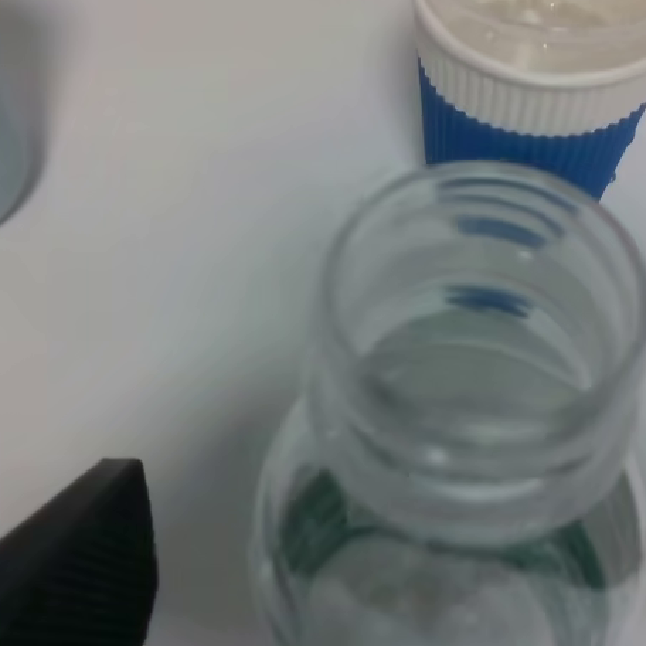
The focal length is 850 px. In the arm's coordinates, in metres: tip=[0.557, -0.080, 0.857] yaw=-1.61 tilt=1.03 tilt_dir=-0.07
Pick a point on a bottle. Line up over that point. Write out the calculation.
Bottle: at (448, 506)
Spot straight below the gripper: below the image
Gap right in the image ≈ 0.012 m
Gap up in the image ≈ 0.051 m
Image right, in the arm's axes = (cos(yaw), sin(yaw)) = (cos(-1.61), sin(-1.61)) = (-0.039, -0.999)
Image up, in the arm's axes = (-sin(yaw), cos(yaw)) = (0.999, -0.039)
Move = gap right × image right + gap up × image up = 0.012 × (-0.039, -0.999) + 0.051 × (0.999, -0.039) = (0.050, -0.014) m
Goal = tip + move = (0.557, -0.080) + (0.050, -0.014) = (0.607, -0.094) m
Distance to move = √(0.050² + (-0.014)²) = 0.052 m
Lined up to begin with (within 0.02 m)? 0.052 ≥ 0.02, so no
